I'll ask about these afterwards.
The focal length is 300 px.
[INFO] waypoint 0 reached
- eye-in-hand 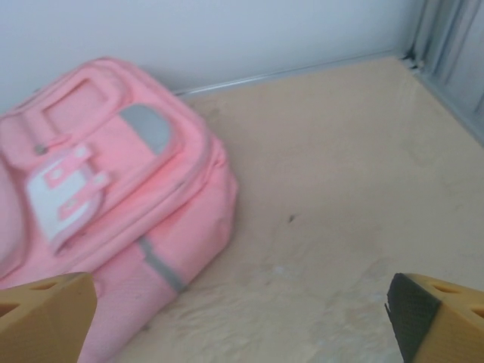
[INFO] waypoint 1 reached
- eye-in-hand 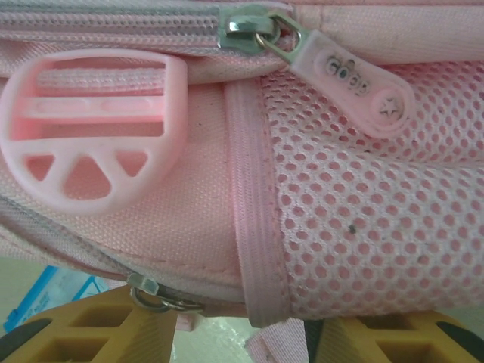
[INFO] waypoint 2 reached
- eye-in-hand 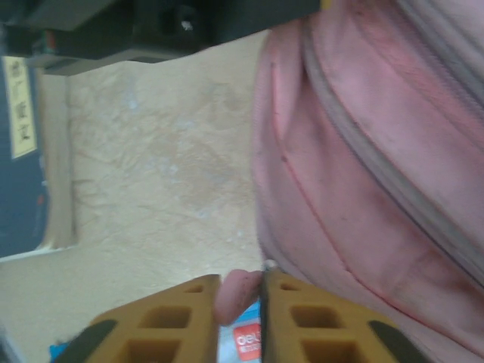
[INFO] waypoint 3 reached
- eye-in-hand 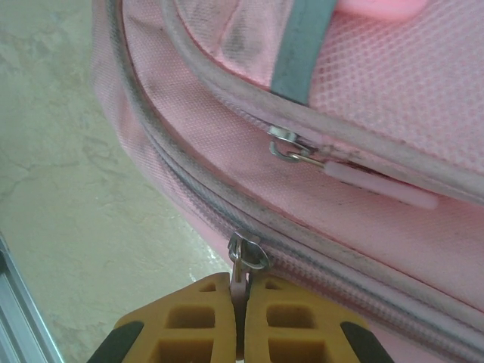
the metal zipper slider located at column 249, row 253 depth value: 9.1 cm
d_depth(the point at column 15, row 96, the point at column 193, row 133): 17.2 cm
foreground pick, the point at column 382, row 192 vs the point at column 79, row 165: the point at column 382, row 192
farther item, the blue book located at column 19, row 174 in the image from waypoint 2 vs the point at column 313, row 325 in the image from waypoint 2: the blue book located at column 19, row 174 in the image from waypoint 2
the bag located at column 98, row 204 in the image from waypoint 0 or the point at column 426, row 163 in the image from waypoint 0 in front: the bag located at column 98, row 204 in the image from waypoint 0
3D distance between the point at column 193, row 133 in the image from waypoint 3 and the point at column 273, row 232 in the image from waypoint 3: 4.2 cm
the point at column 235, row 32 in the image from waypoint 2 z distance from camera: 7.5 cm
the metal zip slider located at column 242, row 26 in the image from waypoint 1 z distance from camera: 6.7 cm
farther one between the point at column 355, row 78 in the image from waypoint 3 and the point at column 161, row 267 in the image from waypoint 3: the point at column 161, row 267 in the image from waypoint 3
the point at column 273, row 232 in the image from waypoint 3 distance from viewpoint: 9.1 cm
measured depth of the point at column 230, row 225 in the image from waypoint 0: 27.7 cm
